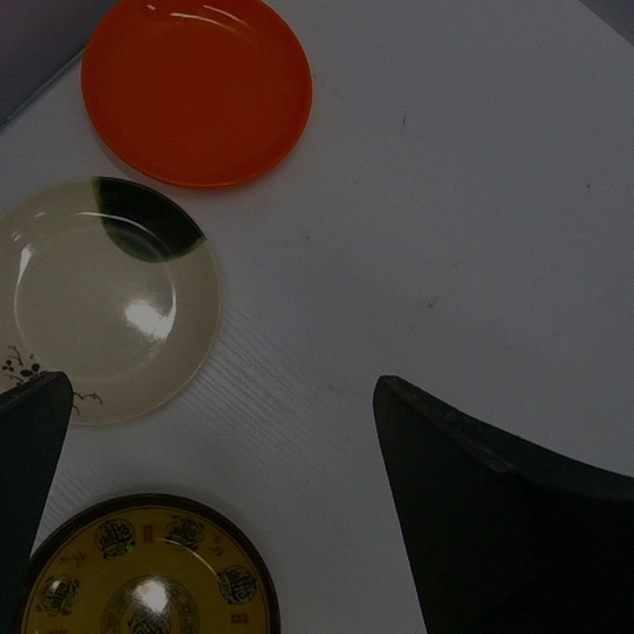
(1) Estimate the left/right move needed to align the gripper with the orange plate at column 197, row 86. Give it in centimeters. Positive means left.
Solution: 2.6
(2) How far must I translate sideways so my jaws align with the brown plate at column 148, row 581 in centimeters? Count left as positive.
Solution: 4.8
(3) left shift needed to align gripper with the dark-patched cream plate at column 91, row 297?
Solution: yes
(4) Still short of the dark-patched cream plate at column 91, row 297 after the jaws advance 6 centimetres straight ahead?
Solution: yes
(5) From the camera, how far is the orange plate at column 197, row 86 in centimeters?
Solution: 34.8
